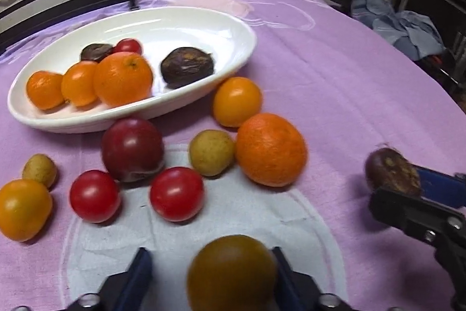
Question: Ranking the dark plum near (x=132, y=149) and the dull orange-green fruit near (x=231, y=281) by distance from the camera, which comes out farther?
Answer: the dark plum

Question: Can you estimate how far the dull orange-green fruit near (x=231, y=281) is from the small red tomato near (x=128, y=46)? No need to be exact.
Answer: 226 mm

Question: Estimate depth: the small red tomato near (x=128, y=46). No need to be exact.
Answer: 201 mm

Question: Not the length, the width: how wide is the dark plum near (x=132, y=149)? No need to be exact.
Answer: 36 mm

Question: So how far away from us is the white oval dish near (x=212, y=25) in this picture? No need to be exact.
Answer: 250 mm

